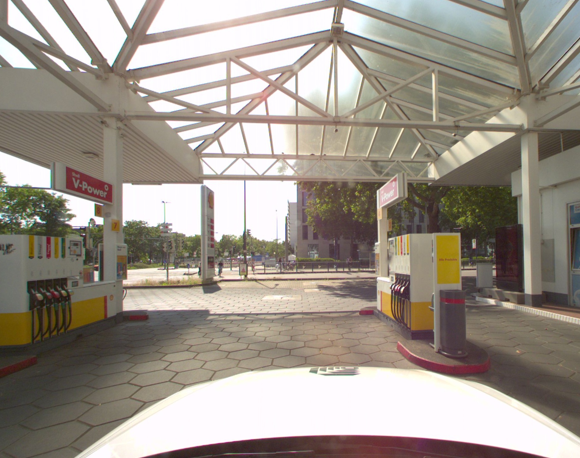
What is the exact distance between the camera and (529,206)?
7591mm

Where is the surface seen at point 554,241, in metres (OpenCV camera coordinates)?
(7.63, 0.32, 7.73)

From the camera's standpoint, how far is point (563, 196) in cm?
750

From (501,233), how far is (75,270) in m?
11.4

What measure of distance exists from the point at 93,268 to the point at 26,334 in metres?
2.22

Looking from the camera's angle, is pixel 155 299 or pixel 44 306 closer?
pixel 44 306

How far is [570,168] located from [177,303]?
12.4 meters

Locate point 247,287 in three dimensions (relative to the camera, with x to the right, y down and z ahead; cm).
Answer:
(-217, 315, 1648)

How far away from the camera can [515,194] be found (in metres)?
9.17

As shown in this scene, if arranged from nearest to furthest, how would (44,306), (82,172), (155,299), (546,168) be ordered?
(44,306) < (82,172) < (546,168) < (155,299)

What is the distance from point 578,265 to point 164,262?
197 ft

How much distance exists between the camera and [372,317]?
23.9 feet

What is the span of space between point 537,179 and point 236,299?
10511 mm

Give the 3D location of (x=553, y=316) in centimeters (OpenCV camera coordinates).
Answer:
(638, 206, 635)

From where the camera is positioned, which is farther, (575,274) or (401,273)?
(575,274)

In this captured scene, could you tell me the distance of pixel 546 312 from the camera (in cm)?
657

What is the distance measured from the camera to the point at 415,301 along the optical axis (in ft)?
16.4

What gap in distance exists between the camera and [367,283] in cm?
1722

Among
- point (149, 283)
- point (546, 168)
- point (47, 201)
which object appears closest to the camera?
point (546, 168)

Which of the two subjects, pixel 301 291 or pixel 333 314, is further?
pixel 301 291

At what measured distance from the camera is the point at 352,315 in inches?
305

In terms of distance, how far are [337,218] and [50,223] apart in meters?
51.2

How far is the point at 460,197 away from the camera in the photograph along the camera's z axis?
85.3 ft
